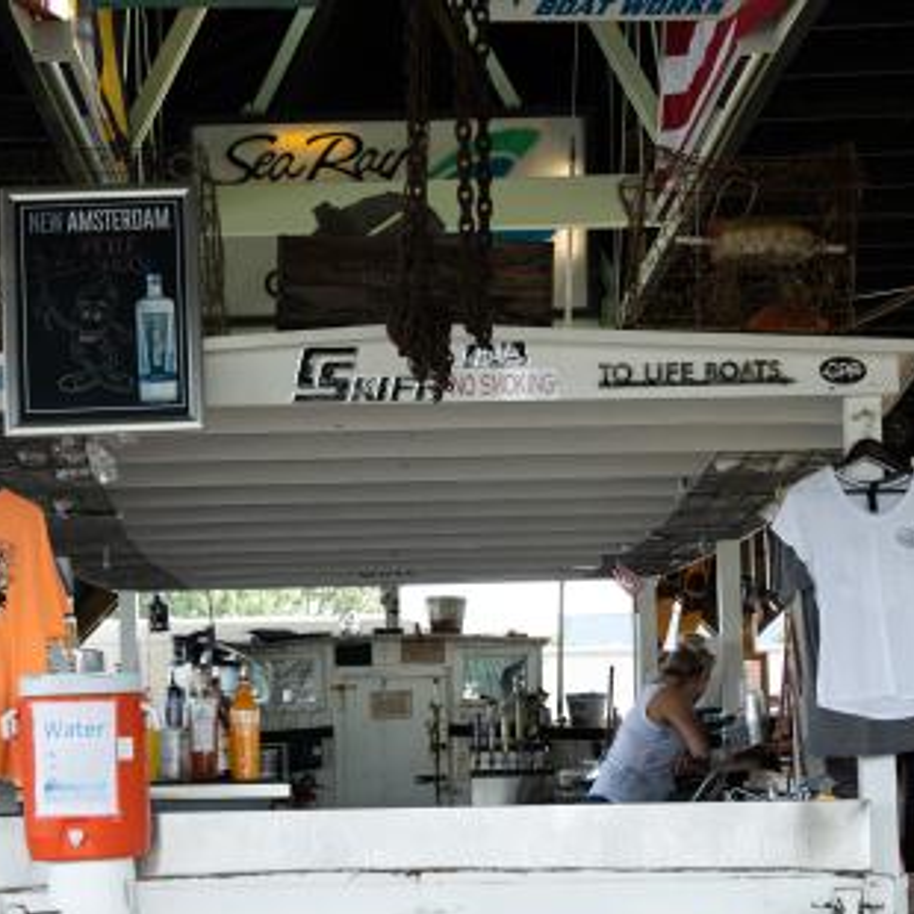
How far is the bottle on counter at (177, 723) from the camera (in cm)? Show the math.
Edge pixels: (176, 666), (175, 781)
Physical size ≈ 35.9 cm
Size in pixels = sqrt((176 - 175)^2 + (781 - 666)^2) = 115 px
Focal length ≈ 2030 px
Distance = focal length * physical size / size in pixels = 2030 * 35.9 / 115 = 633.7 cm
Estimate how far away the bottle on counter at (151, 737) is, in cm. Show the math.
Edge pixels: (149, 701), (155, 782)
Physical size ≈ 25.3 cm
Size in pixels = sqrt((155 - 149)^2 + (782 - 701)^2) = 81 px
Distance = focal length * physical size / size in pixels = 2030 * 25.3 / 81 = 634.1 cm
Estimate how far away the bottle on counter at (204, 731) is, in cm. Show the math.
Edge pixels: (203, 670), (206, 778)
Physical size ≈ 33.9 cm
Size in pixels = sqrt((206 - 203)^2 + (778 - 670)^2) = 108 px
Distance = focal length * physical size / size in pixels = 2030 * 33.9 / 108 = 637.2 cm
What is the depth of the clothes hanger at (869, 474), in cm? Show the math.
Edge pixels: (846, 453), (900, 499)
Physical size ≈ 20.7 cm
Size in pixels = sqrt((900 - 846)^2 + (499 - 453)^2) = 71 px
Distance = focal length * physical size / size in pixels = 2030 * 20.7 / 71 = 591.8 cm
